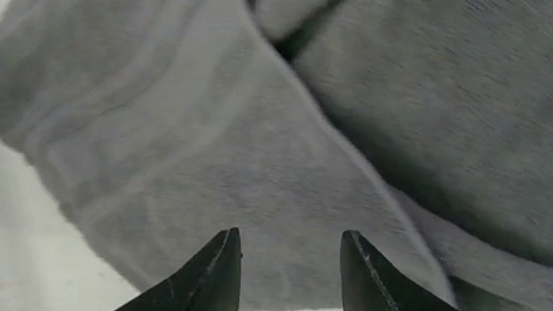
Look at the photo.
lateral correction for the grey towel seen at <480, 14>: right
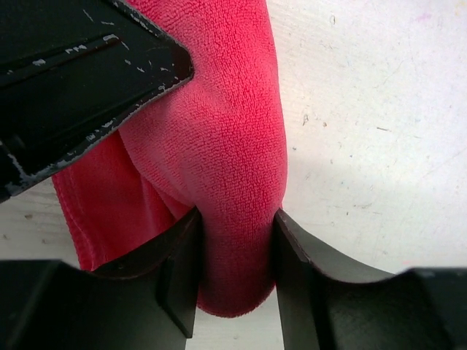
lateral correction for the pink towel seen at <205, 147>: left
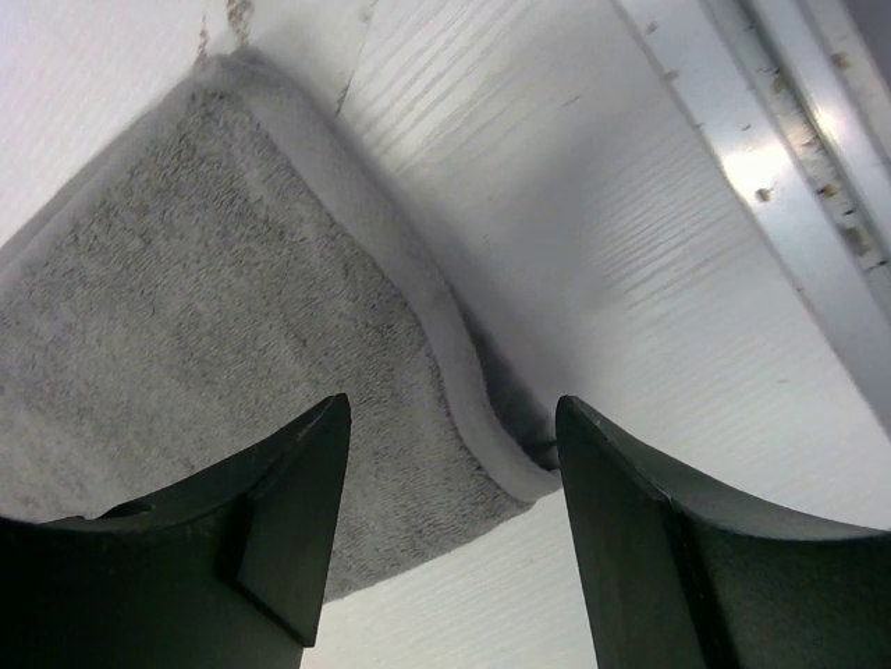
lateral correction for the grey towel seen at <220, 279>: left
